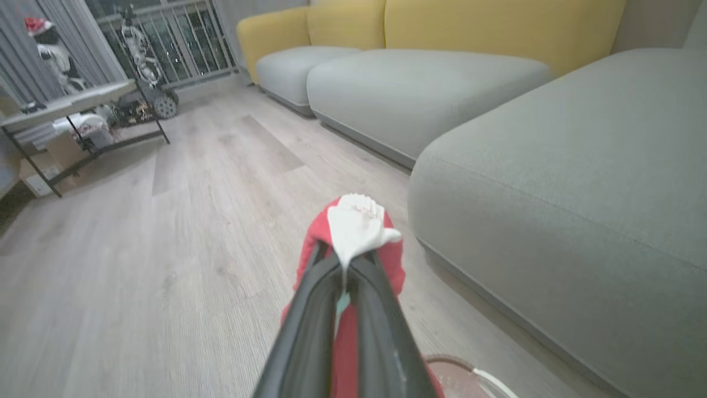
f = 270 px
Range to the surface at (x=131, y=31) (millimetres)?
2417 mm.

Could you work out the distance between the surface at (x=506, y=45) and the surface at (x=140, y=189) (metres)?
1.933 m.

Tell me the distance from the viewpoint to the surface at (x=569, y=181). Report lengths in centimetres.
40.4 cm.

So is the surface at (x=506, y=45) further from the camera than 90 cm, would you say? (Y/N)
Y.

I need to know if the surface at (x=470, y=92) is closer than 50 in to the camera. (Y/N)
Y.

